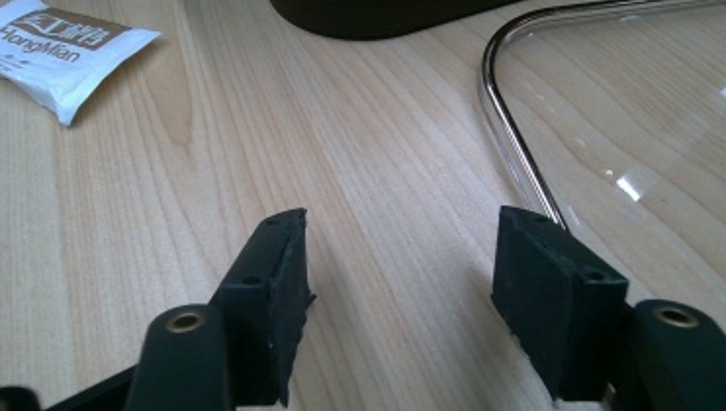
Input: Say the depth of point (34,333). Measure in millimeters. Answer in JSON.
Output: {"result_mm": 104}
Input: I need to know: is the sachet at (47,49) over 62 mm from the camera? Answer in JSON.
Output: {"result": true}
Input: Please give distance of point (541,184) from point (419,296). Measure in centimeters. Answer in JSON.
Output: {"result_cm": 5.0}
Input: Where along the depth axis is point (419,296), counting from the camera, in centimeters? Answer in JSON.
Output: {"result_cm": 10.7}
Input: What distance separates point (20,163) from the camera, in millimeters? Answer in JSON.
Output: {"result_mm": 133}
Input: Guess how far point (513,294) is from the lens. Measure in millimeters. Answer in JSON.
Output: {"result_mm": 83}
